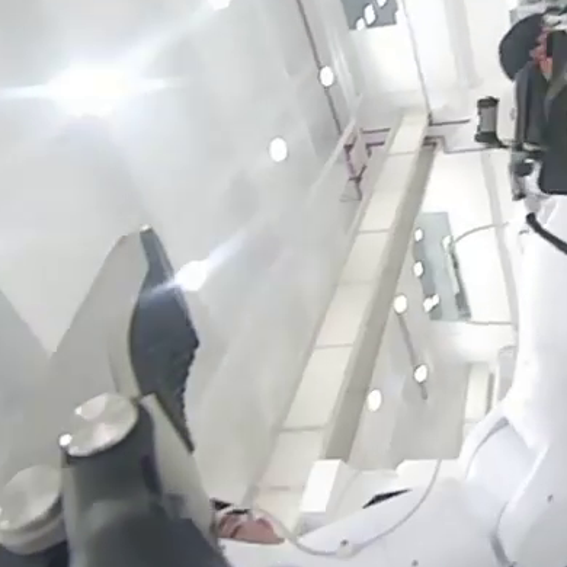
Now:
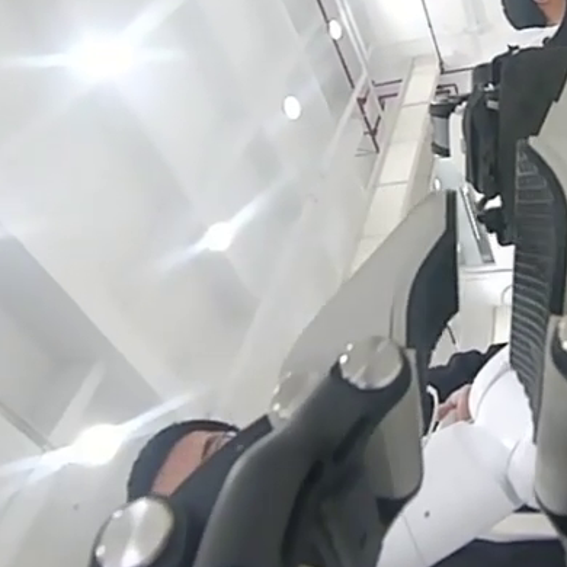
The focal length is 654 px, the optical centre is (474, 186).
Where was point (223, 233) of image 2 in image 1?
[196, 272]
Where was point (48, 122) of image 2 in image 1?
[29, 149]
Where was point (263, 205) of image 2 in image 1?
[240, 246]
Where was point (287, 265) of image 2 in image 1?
[261, 308]
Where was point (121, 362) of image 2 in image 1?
hidden
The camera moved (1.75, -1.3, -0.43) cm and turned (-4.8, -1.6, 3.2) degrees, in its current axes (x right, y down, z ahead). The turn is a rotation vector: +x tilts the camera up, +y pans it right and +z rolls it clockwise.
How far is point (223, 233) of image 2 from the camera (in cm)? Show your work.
In image 1: (196, 272)
Lens distortion: small
With the camera's turn undone = (196, 272) rotated by (4.8, 1.6, -3.2) degrees = (223, 231)
Shift in y = 231 − 233 = -2 px, too small to triangulate
Depth by eye ≈ 518.6 cm
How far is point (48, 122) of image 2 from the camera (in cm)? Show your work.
In image 1: (29, 149)
Lens distortion: small
With the camera's turn undone = (29, 149) rotated by (4.8, 1.6, -3.2) degrees = (50, 119)
Shift in y = 119 − 122 = -3 px, too small to triangulate
Depth by eye ≈ 415.5 cm
